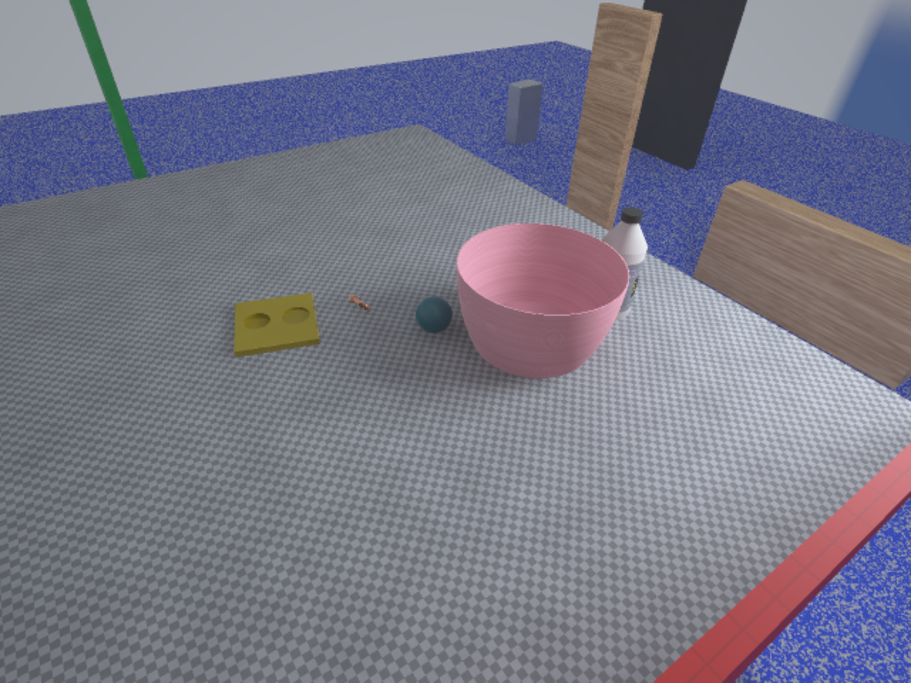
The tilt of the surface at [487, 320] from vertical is 6°.
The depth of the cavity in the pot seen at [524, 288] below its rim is 13 cm.
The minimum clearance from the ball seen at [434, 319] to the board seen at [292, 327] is 15 cm.
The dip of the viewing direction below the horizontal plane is 40°.
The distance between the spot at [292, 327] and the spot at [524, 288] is 38 cm.
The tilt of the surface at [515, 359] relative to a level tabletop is 74°.
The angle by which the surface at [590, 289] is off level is 76°.
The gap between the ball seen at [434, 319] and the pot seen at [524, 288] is 2 cm.
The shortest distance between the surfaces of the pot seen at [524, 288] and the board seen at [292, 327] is 22 cm.
